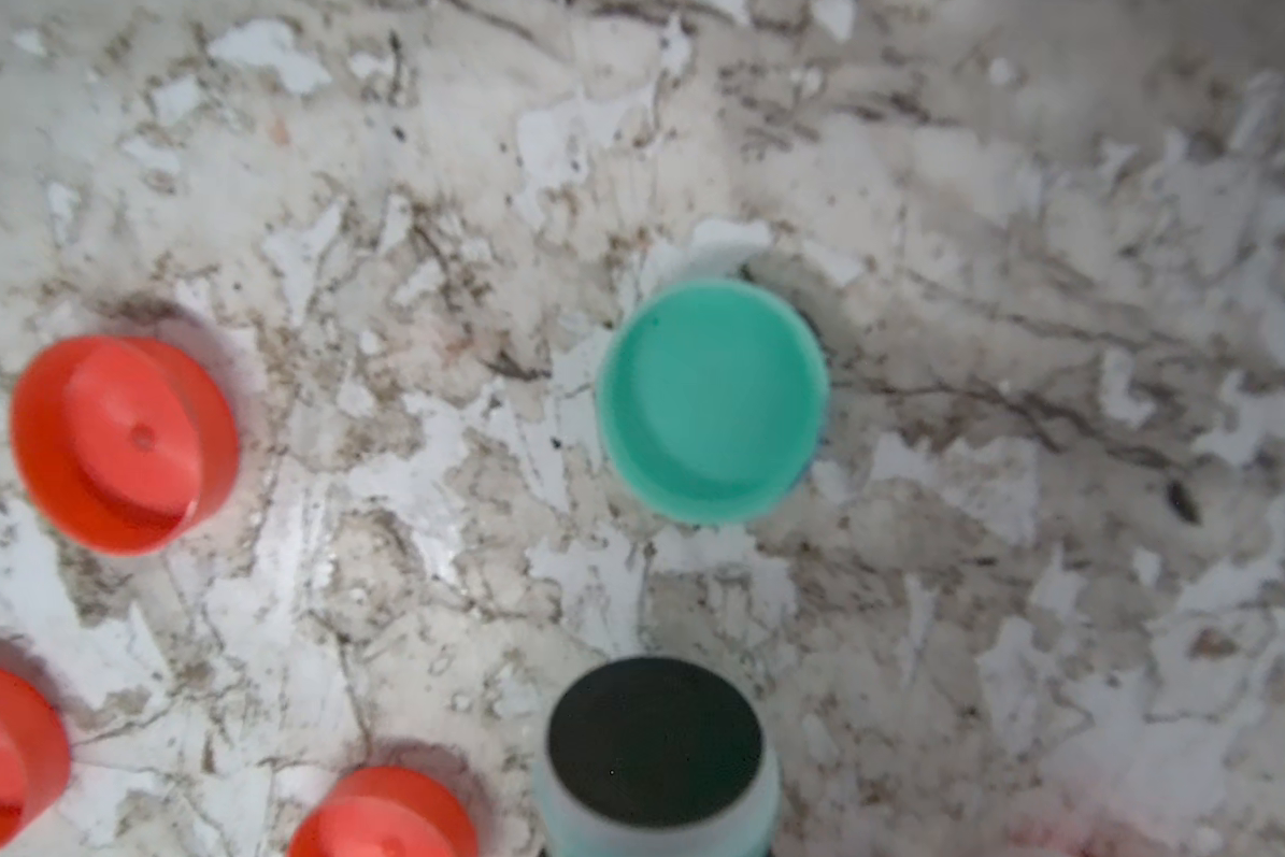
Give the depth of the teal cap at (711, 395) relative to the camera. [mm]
It's 88 millimeters away.
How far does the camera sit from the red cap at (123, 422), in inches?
Close to 4 inches.
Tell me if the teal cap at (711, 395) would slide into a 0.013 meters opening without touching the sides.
no
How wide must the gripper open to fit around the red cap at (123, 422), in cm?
Around 3 centimeters, I'd say.
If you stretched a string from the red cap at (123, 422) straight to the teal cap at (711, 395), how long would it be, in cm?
Roughly 8 centimeters.
